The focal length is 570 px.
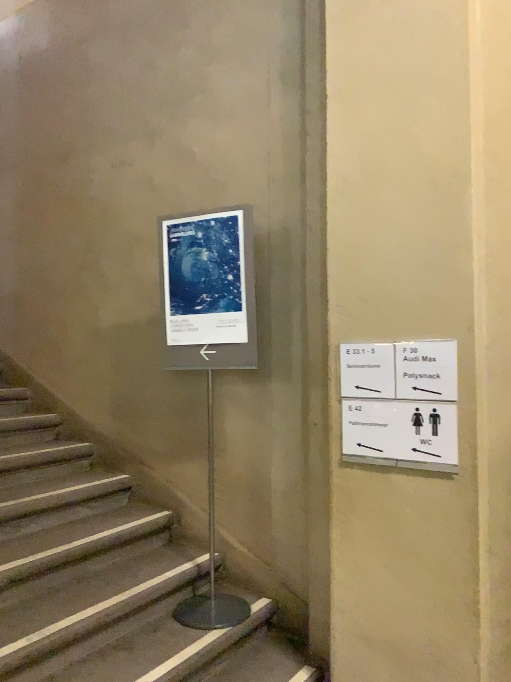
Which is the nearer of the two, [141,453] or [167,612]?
[167,612]

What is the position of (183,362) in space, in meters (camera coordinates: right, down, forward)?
(-0.35, 0.11, 2.68)

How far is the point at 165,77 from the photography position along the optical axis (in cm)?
322

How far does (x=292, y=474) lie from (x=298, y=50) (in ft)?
6.64

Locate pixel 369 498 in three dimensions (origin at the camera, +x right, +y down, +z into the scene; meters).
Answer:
(0.42, 0.59, 2.11)

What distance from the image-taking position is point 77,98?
363 centimetres

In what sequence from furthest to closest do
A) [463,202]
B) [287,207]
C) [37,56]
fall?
[37,56] > [287,207] > [463,202]

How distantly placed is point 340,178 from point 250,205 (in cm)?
74

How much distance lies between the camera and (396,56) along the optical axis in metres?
2.10

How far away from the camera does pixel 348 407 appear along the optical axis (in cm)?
216

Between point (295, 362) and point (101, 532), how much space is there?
1.21 metres

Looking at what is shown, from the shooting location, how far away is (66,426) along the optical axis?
357 centimetres

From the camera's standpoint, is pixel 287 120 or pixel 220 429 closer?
pixel 287 120

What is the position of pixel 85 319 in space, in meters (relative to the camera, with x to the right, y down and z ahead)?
(-1.07, -0.12, 3.54)

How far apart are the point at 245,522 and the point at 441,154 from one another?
191cm

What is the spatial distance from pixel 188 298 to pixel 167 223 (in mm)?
371

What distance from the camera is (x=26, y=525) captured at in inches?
103

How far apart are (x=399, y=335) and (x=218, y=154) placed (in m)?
1.52

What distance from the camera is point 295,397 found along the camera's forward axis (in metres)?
2.68

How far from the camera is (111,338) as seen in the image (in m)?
3.40

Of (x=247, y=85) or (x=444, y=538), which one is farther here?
(x=247, y=85)

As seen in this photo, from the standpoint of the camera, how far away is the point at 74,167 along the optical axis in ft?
11.9

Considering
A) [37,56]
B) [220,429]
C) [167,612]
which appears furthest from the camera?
[37,56]
